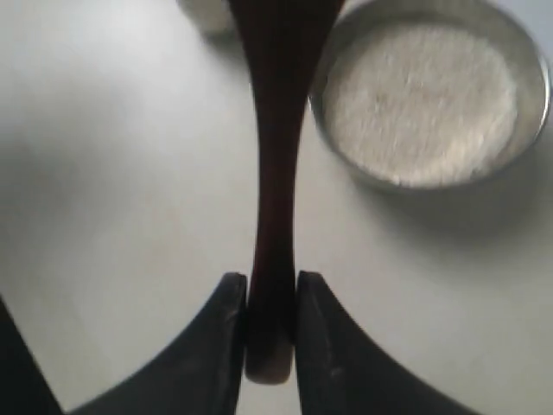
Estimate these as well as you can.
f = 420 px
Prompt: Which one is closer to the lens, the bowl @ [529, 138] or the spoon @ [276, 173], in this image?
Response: The spoon.

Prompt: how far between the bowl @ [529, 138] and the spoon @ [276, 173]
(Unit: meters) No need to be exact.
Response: ~0.22 metres.

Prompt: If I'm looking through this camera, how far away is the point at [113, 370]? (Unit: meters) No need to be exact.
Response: ~0.30 metres.

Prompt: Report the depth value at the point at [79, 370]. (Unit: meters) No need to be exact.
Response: ~0.30 metres.

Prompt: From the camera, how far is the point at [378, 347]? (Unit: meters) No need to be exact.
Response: ~0.08 metres.

